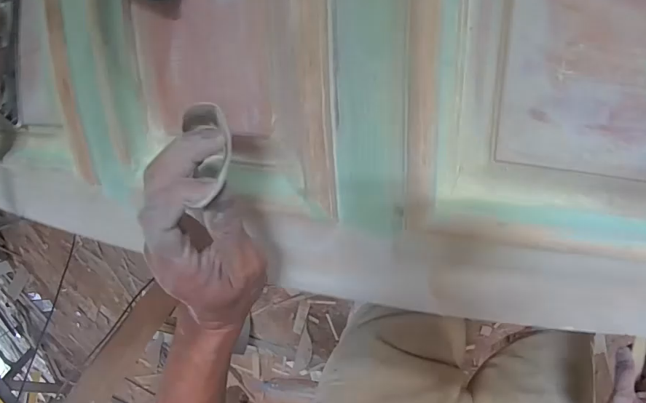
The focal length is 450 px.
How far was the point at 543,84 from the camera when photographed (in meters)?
0.24

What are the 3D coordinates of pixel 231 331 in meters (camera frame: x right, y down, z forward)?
(-0.076, 0.101, 0.344)

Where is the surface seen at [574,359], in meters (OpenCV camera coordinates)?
(0.367, 0.244, 0.569)

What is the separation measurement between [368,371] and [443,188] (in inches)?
12.20

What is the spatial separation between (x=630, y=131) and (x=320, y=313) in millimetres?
1546

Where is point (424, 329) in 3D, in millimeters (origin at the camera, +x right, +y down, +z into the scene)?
(133, 176, 584)

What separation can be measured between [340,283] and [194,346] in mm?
140

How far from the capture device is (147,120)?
14.86 inches

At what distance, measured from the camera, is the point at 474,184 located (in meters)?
0.31

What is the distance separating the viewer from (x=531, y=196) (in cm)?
29.3

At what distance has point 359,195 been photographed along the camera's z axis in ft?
1.08

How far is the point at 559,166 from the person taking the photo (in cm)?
27.0

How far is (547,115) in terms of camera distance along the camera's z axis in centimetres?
25.5

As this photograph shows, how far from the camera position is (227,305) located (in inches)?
12.36

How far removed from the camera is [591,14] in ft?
0.69
